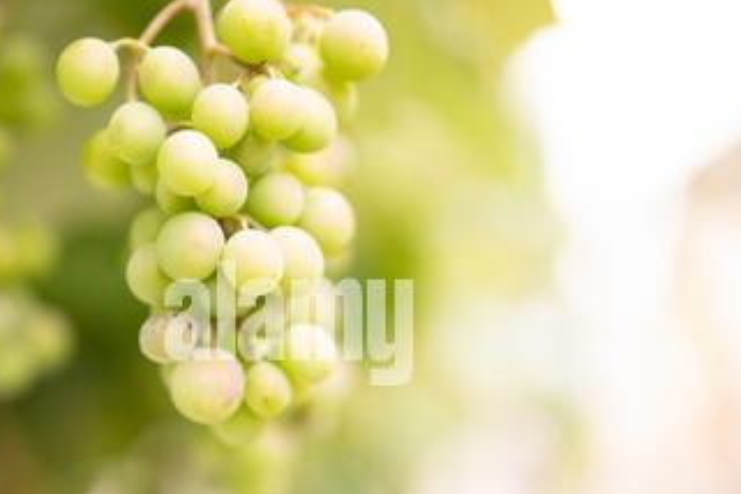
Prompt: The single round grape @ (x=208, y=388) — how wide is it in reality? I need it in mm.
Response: around 14mm

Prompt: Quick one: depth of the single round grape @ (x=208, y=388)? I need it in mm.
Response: around 376mm

